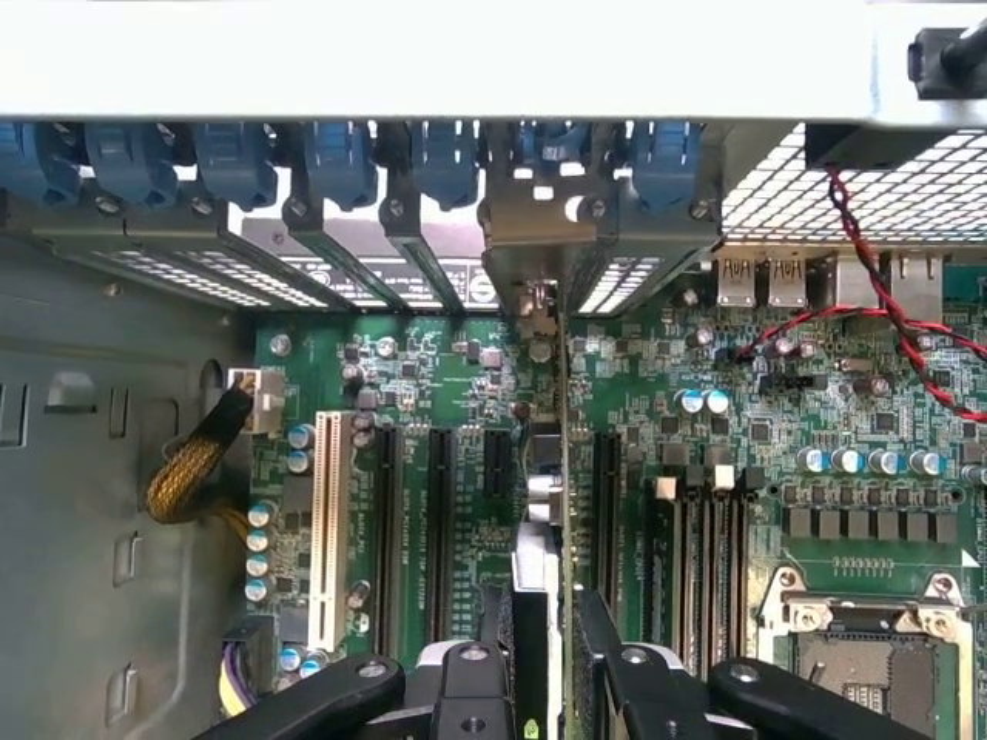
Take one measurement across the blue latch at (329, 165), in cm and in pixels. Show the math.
True size ≈ 1.2 cm
Edges: (306, 167), (372, 162)
Size in the image = √((372 − 306)² + (167 − 162)²) = 66 px
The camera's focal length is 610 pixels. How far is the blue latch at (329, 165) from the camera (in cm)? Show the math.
Depth = focal length × true size ÷ size in the image = 610 × 1.2 ÷ 66 = 11.1 cm
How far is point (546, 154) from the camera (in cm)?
11.6
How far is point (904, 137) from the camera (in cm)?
8.7
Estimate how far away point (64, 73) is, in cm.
8.3
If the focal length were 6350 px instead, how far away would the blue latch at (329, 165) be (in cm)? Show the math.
Depth = focal length × true size ÷ size in the image = 6350 × 1.2 ÷ 66 = 115.5 cm
